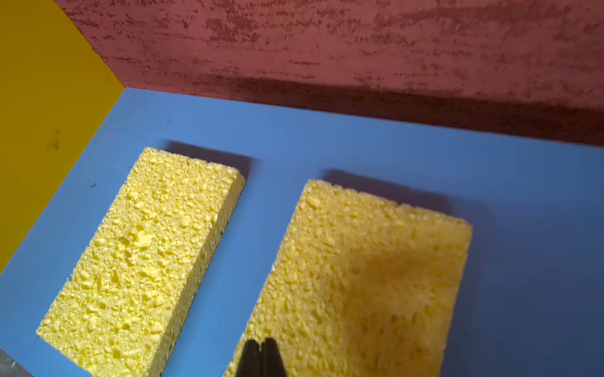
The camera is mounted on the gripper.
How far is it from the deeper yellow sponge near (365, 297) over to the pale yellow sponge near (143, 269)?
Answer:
11 centimeters
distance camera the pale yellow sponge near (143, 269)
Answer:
15 centimeters
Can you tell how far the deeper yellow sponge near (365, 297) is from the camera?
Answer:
13 centimeters
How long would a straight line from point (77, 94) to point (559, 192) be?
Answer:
30 centimeters
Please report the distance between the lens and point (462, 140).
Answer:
18 centimeters
